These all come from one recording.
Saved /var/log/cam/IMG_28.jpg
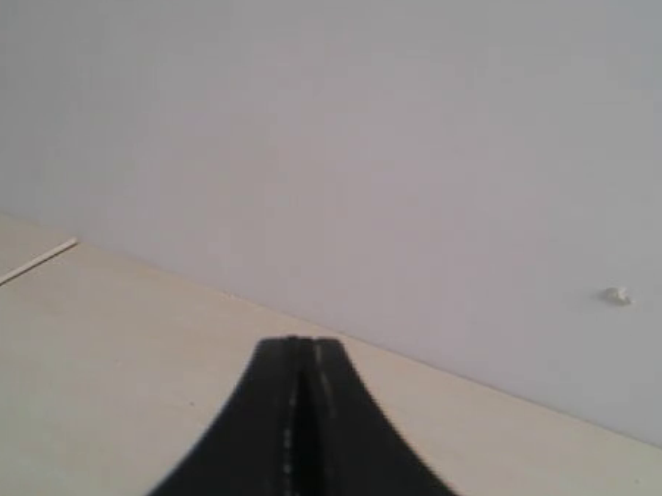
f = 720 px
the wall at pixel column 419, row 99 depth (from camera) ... 583 millimetres
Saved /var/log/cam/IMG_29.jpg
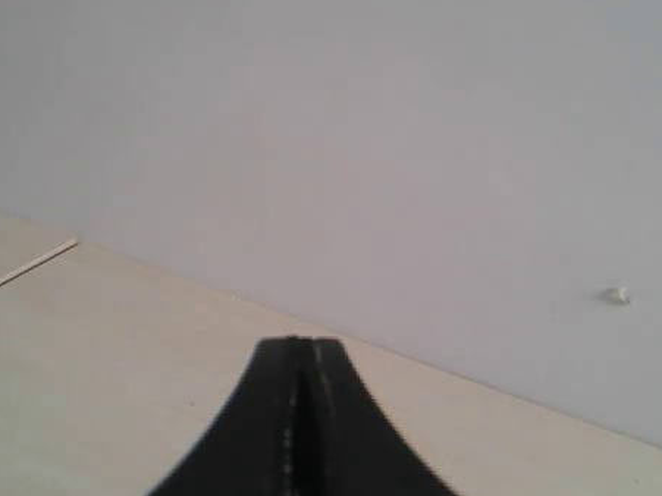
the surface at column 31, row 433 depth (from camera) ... 448 millimetres
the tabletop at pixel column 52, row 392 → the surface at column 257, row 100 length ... 284 millimetres
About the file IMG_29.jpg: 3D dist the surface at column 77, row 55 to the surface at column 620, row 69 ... 452 millimetres
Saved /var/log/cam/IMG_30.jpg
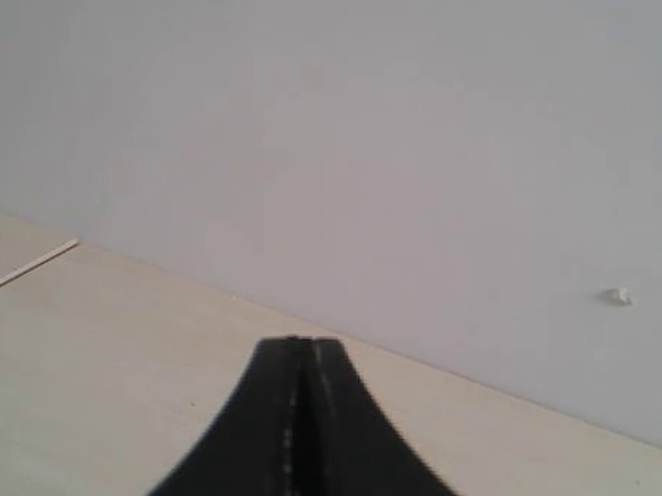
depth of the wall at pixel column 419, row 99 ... 583 millimetres
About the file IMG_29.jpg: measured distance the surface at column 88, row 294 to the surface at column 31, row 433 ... 192 millimetres
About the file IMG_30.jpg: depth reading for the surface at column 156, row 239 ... 691 millimetres
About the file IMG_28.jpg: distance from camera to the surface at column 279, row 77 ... 599 millimetres
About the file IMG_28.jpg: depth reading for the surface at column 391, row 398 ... 608 millimetres
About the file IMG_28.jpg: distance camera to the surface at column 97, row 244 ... 708 millimetres
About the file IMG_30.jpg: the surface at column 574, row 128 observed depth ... 567 millimetres
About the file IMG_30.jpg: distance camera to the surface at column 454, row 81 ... 571 millimetres
